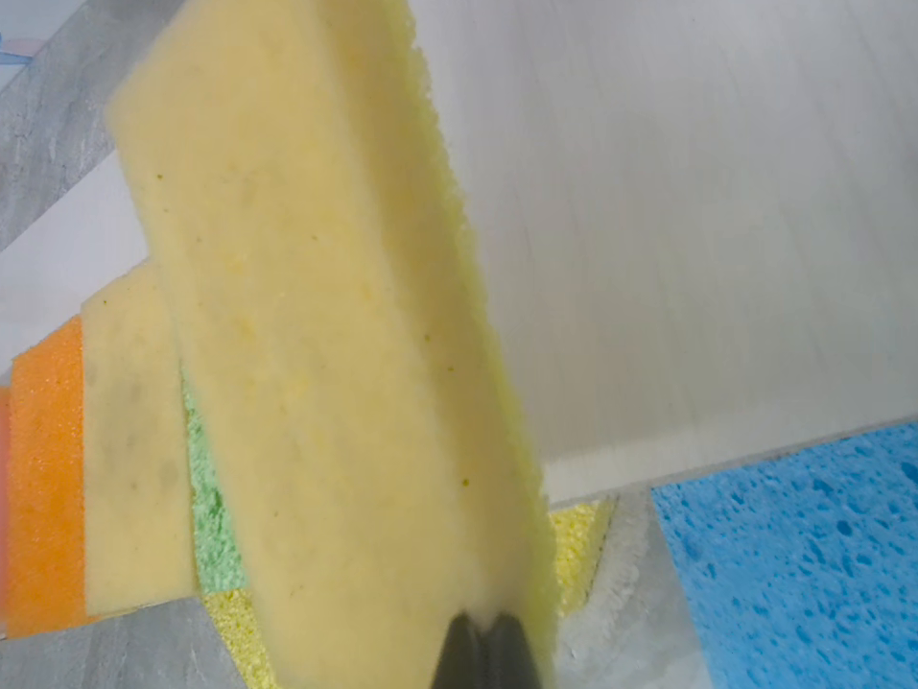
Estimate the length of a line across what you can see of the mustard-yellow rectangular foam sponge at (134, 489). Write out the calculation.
True size ≈ 11.7 cm
Edge pixels: (118, 279), (143, 605)
Size in pixels = √((143 - 118)² + (605 - 279)²) = 327 px
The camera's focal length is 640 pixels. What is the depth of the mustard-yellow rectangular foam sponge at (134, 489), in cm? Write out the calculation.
Depth = focal length · true size / size in pixels = 640 · 11.7 / 327 = 22.9 cm
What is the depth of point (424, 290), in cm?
9.4
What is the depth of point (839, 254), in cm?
14.0
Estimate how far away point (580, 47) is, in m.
0.185
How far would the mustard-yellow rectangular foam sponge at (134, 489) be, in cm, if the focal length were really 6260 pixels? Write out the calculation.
Depth = focal length · true size / size in pixels = 6260 · 11.7 / 327 = 224.0 cm
